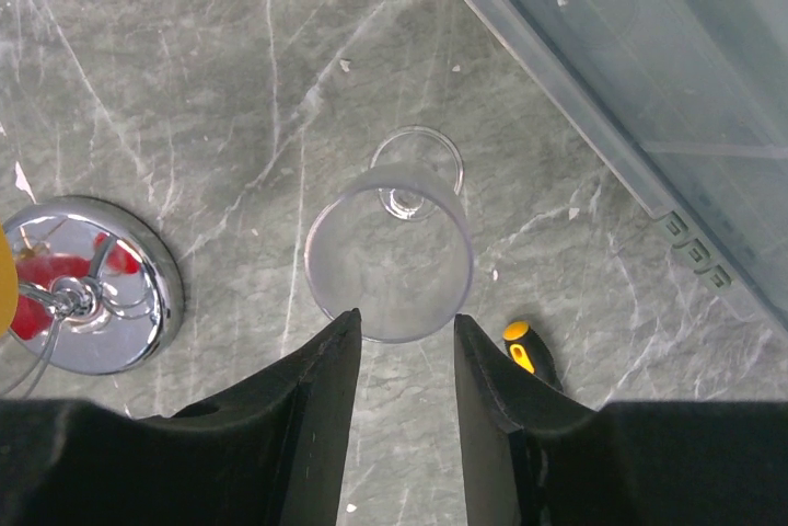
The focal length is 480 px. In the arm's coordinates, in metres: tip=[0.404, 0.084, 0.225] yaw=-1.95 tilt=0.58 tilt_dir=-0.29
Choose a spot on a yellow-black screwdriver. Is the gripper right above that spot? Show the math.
Yellow-black screwdriver: at (525, 347)
Spot straight below the gripper: (407, 310)
Gap right in the picture ≈ 0.072 m
Gap up in the picture ≈ -0.107 m
Picture right, in the arm's axes = (cos(yaw), sin(yaw)) = (cos(-1.95), sin(-1.95)) = (-0.370, -0.929)
Picture up, in the arm's axes = (-sin(yaw), cos(yaw)) = (0.929, -0.370)
Move = gap right × picture right + gap up × picture up = 0.072 × (-0.370, -0.929) + (-0.107) × (0.929, -0.370) = (-0.126, -0.027) m
Target = tip + move = (0.404, 0.084) + (-0.126, -0.027) = (0.278, 0.057) m
Length of the move = √((-0.126)² + (-0.027)²) = 0.129 m
Lined up (within 0.02 m)? 0.129 ≥ 0.02, so no
